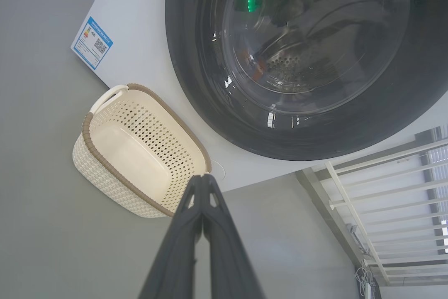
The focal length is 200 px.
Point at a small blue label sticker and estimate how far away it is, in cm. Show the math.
Location: (94, 42)
Edge pixels: (80, 34), (106, 52)
Span in pixels = √((106 - 80)² + (52 - 34)²) = 32 px
True span ≈ 6.6 cm
Distance from the camera = focal length × true span / span in pixels = 200 × 6.6 / 32 = 41.2 cm
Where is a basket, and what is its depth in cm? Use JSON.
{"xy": [140, 154], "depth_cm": 53.3}
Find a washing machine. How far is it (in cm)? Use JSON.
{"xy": [302, 82], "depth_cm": 38.0}
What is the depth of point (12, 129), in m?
0.344
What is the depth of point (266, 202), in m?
0.943
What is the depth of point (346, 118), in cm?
36.2
